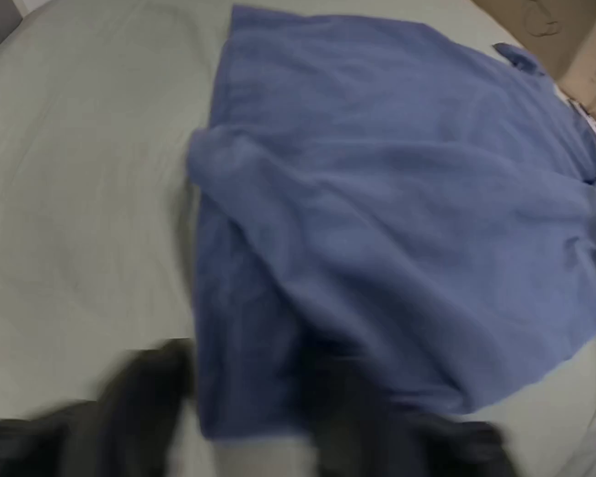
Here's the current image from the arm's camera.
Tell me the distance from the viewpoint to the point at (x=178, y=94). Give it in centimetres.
13.6 cm.
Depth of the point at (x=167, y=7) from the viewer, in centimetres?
17.4 cm.
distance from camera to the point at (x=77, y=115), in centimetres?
12.0 cm.
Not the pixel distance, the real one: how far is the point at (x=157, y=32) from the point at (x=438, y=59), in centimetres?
25.6 cm.
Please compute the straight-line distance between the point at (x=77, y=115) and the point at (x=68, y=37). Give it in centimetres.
18.4 cm.
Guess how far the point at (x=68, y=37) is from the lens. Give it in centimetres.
15.2 cm.
